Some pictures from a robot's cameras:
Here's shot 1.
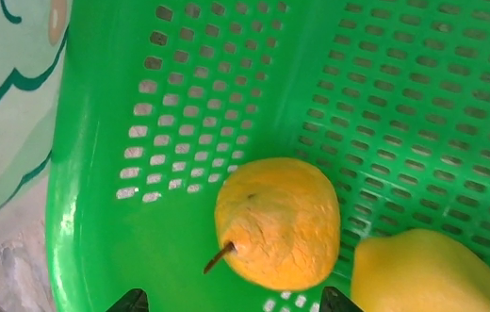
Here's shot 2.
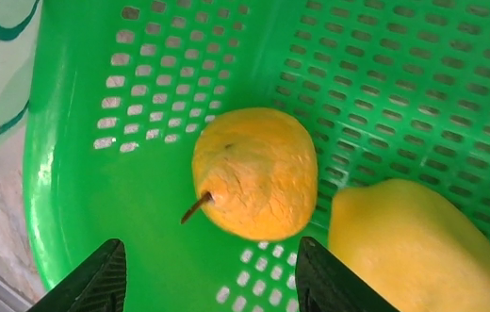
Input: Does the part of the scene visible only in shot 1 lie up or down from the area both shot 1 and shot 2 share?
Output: up
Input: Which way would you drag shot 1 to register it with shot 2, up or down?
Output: up
